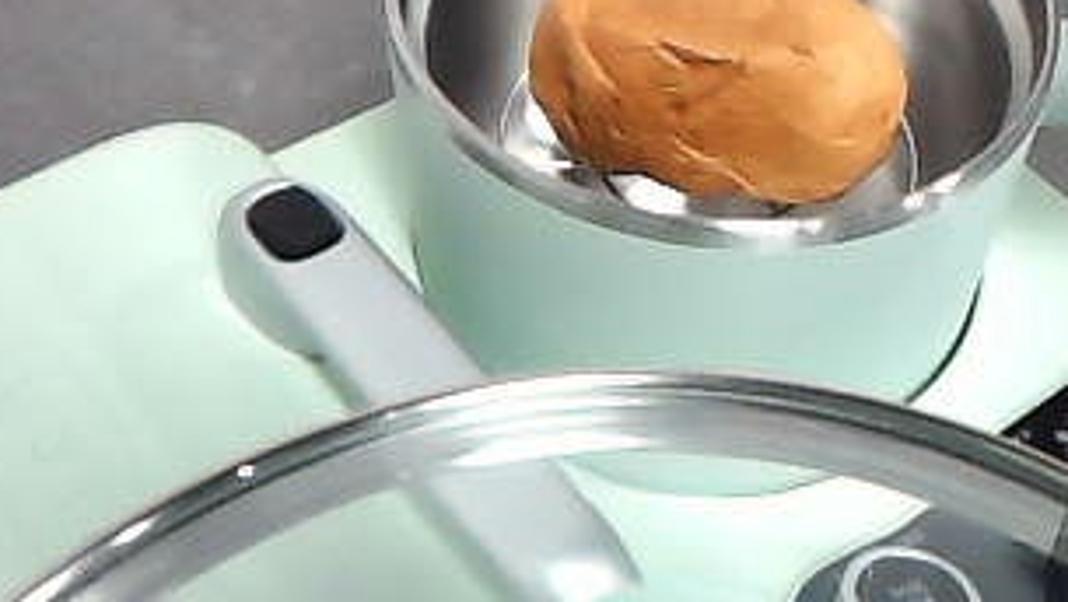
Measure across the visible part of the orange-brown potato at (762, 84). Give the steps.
Real size ≈ 8.7 cm
Edge pixels: (534, 39), (905, 113)
Size in the image = sqrt((905 - 534)^2 + (113 - 39)^2) = 378 px
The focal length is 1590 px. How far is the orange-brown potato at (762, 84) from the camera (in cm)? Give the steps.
Distance = focal length * real size / size in the image = 1590 * 8.7 / 378 = 36.6 cm
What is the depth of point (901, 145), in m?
0.392
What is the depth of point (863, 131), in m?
0.358
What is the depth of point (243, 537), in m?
0.164
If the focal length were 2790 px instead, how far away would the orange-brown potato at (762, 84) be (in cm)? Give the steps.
Distance = focal length * real size / size in the image = 2790 * 8.7 / 378 = 64.2 cm
